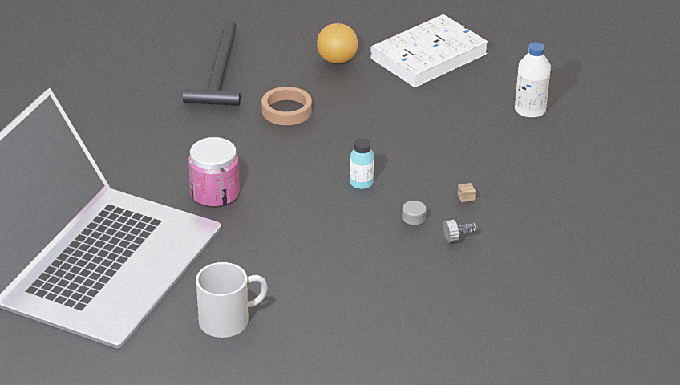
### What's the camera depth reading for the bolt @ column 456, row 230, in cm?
278

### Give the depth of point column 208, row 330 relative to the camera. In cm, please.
260

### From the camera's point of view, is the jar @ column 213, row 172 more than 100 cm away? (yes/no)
yes

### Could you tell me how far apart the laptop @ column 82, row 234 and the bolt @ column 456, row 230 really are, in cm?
65

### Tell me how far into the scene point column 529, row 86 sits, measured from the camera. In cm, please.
306

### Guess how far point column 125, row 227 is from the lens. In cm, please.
280

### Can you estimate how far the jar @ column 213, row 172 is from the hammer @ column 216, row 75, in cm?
39

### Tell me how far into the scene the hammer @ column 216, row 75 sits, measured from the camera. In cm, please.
316

